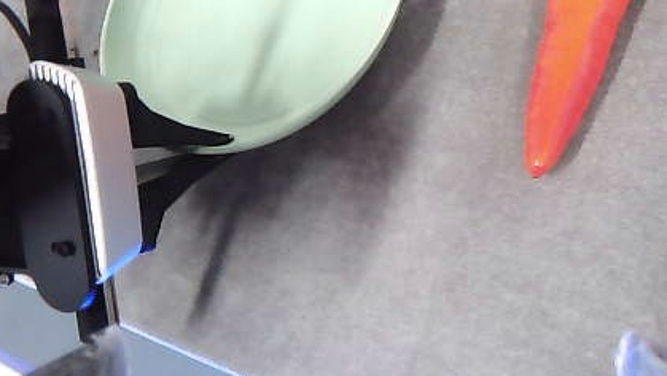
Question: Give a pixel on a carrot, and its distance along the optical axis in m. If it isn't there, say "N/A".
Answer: column 588, row 11, 0.314 m

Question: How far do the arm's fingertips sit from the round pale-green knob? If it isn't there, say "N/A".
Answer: N/A

